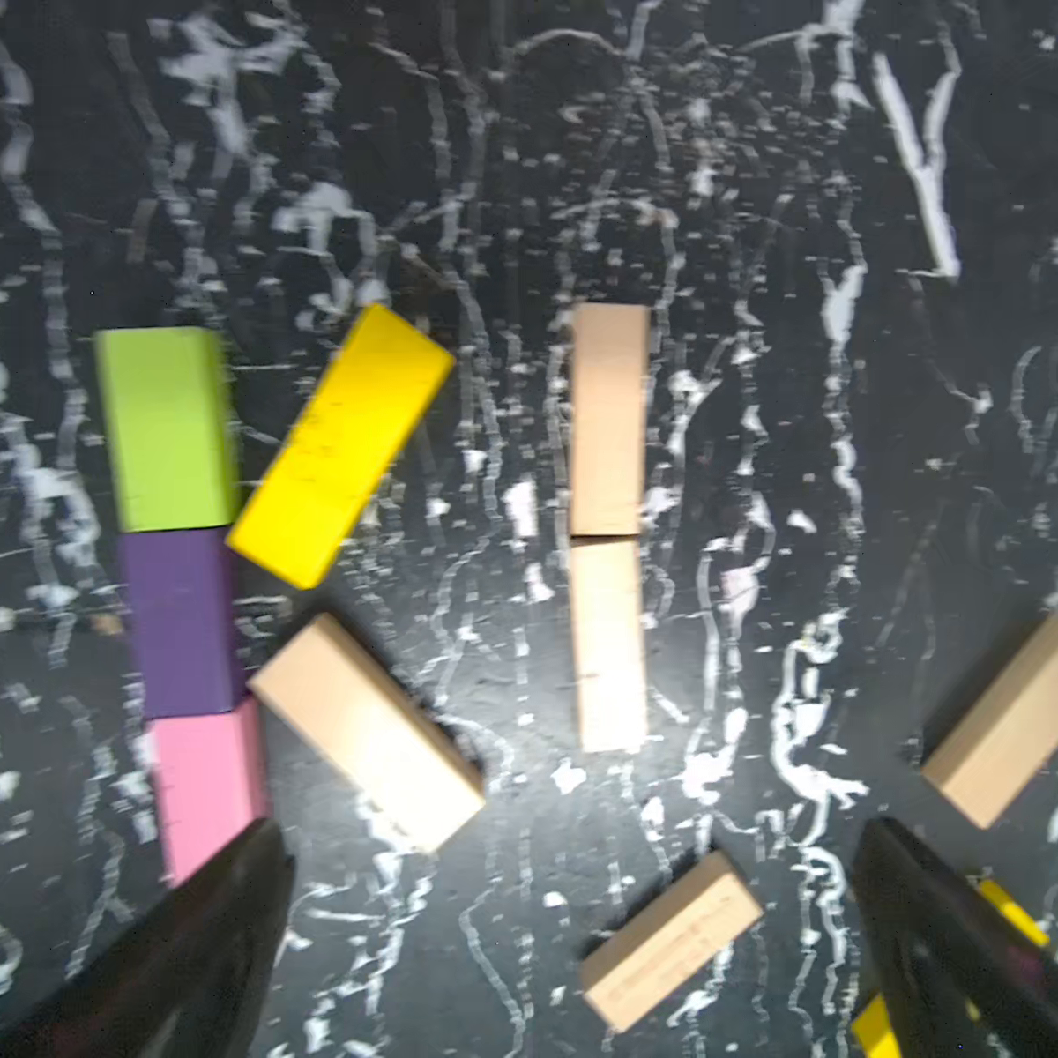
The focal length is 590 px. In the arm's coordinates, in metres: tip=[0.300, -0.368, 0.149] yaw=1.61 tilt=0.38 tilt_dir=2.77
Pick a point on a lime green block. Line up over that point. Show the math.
Lime green block: at (160, 368)
Spot straight below the gripper: (526, 611)
Gap right in the image ≈ -0.115 m
Gap up in the image ≈ 0.085 m
Image right, in the arm's axes = (cos(yaw), sin(yaw)) = (cos(1.61), sin(1.61)) = (-0.039, 0.999)
Image up, in the arm's axes = (-sin(yaw), cos(yaw)) = (-0.999, -0.039)
Move = gap right × image right + gap up × image up = -0.115 × (-0.039, 0.999) + 0.085 × (-0.999, -0.039) = (-0.080, -0.118) m
Goal = tip + move = (0.300, -0.368) + (-0.080, -0.118) = (0.220, -0.486) m
Length of the move = √((-0.080)² + (-0.118)²) = 0.143 m
Lined up before moving (within 0.02 m)? 0.143 ≥ 0.02, so no
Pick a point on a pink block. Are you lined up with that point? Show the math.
Pink block: at (212, 787)
Spot straight below the gripper: (526, 611)
Gap right in the image ≈ -0.112 m
Gap up in the image ≈ -0.051 m
Image right, in the arm's axes = (cos(yaw), sin(yaw)) = (cos(1.61), sin(1.61)) = (-0.039, 0.999)
Image up, in the arm's axes = (-sin(yaw), cos(yaw)) = (-0.999, -0.039)
Move = gap right × image right + gap up × image up = -0.112 × (-0.039, 0.999) + (-0.051) × (-0.999, -0.039) = (0.055, -0.110) m
Goal = tip + move = (0.300, -0.368) + (0.055, -0.110) = (0.355, -0.478) m
Length of the move = √(0.055² + (-0.110)²) = 0.123 m
Lined up (within 0.02 m)? 0.123 ≥ 0.02, so no
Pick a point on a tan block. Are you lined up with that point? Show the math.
Tan block: at (1053, 681)
Spot straight below the gripper: (526, 611)
Gap right in the image ≈ 0.217 m
Gap up in the image ≈ -0.033 m
Image right, in the arm's axes = (cos(yaw), sin(yaw)) = (cos(1.61), sin(1.61)) = (-0.039, 0.999)
Image up, in the arm's axes = (-sin(yaw), cos(yaw)) = (-0.999, -0.039)
Move = gap right × image right + gap up × image up = 0.217 × (-0.039, 0.999) + (-0.033) × (-0.999, -0.039) = (0.025, 0.218) m
Goal = tip + move = (0.300, -0.368) + (0.025, 0.218) = (0.325, -0.150) m
Length of the move = √(0.025² + 0.218²) = 0.219 m
Lined up (within 0.02 m)? 0.219 ≥ 0.02, so no
